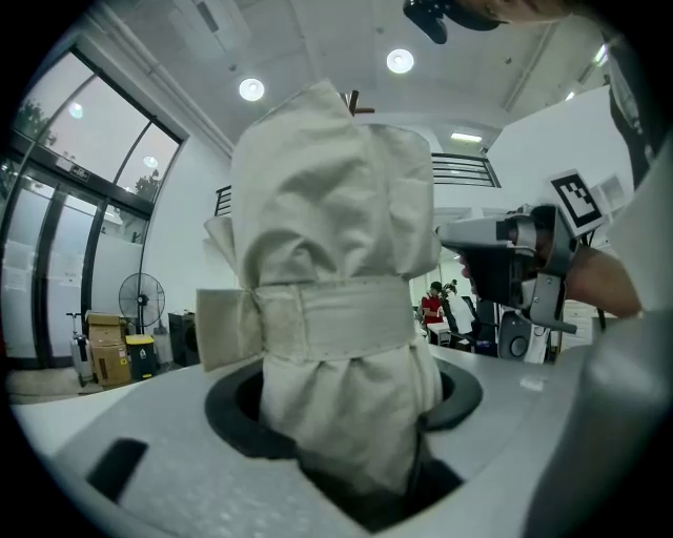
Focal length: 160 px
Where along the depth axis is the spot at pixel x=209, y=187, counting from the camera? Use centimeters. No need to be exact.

Close to 269 centimeters.

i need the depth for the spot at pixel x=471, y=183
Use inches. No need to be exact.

Somewhere near 86 inches.

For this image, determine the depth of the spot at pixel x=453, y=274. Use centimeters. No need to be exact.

Roughly 641 centimeters from the viewpoint.

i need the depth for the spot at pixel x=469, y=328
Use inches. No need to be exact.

Somewhere near 52 inches.

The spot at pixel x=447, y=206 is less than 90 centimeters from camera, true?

no

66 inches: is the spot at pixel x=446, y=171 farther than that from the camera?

yes

